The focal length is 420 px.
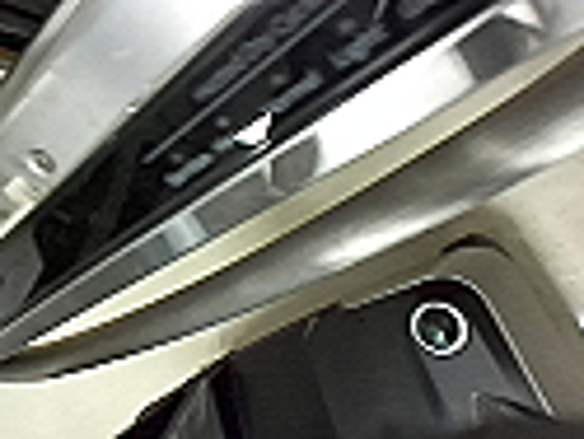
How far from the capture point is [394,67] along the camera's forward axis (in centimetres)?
14.2

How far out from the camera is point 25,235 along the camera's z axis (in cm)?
22.5

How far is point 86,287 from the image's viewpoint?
0.794 feet

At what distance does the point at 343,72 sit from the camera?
14.6cm

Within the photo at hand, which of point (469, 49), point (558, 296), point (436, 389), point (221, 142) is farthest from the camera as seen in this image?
point (558, 296)

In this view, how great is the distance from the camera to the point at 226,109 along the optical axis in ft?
0.53

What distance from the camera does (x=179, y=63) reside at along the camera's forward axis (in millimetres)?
150

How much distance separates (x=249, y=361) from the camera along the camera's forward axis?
662mm

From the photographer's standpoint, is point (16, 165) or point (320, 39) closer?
point (320, 39)

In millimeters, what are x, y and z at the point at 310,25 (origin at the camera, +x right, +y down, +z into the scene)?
(6, -63, 138)

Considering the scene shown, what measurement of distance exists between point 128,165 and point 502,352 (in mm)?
387

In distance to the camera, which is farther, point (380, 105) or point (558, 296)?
point (558, 296)

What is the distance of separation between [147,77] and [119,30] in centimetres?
1.8

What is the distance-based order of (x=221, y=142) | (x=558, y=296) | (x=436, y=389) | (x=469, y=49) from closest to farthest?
1. (x=469, y=49)
2. (x=221, y=142)
3. (x=436, y=389)
4. (x=558, y=296)

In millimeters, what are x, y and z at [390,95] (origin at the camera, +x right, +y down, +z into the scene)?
(34, -43, 148)

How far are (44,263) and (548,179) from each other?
66.0 cm

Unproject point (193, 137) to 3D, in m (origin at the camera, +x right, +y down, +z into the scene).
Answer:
(-0.040, -0.034, 0.172)

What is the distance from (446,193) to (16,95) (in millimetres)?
189

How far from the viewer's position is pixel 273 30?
140 millimetres

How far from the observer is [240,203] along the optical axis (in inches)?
7.36

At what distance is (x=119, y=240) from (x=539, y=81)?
20.1 cm

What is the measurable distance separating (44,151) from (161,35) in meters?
0.09

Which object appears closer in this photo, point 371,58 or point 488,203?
point 371,58
